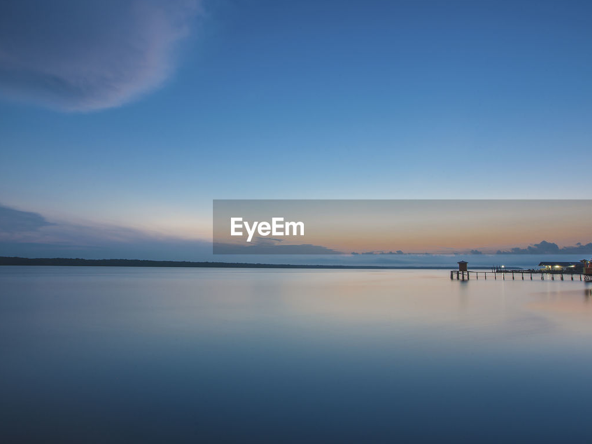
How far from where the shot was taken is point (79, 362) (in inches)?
540

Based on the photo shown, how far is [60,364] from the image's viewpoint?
13423 millimetres

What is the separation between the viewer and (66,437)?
7.45 metres

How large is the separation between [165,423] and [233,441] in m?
1.72

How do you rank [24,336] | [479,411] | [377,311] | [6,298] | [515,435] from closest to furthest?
[515,435] < [479,411] < [24,336] < [377,311] < [6,298]

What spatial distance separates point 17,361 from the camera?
14.0 meters

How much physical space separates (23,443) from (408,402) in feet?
24.7

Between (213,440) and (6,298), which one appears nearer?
(213,440)

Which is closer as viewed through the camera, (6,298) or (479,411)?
(479,411)

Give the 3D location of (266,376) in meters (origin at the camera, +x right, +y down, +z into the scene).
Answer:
(-0.80, 4.47, 11.58)

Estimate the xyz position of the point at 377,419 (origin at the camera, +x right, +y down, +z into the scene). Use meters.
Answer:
(1.70, 4.06, 8.06)

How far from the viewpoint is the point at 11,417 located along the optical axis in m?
8.58

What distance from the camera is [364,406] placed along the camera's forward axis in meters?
8.80

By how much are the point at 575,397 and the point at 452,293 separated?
37630 millimetres

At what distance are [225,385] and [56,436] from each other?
13.4 feet

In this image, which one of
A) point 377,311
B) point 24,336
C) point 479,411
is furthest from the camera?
point 377,311

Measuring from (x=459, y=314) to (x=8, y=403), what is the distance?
23.5m

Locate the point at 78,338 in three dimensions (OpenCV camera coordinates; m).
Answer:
(-9.37, 5.08, 18.05)

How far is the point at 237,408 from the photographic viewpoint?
8.97m

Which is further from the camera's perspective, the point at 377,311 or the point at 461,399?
the point at 377,311

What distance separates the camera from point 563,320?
69.3 feet

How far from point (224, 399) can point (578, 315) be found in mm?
22564

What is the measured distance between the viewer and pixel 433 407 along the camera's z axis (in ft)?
28.6
